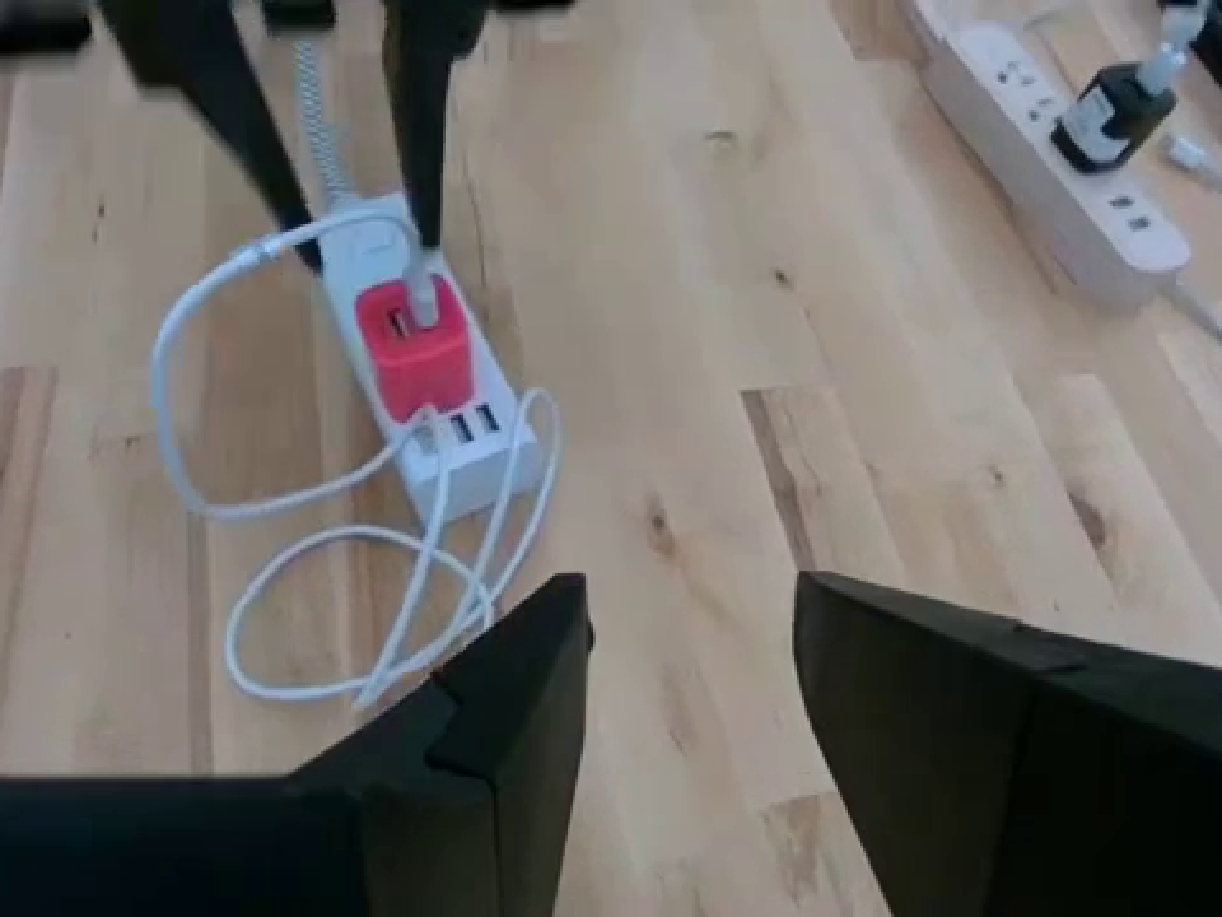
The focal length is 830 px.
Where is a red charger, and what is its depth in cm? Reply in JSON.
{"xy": [421, 355], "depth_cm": 27.2}
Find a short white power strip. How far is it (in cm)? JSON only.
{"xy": [1118, 243], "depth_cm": 38.6}
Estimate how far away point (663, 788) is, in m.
0.286
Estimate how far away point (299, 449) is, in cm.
33.1
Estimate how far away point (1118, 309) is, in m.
0.410
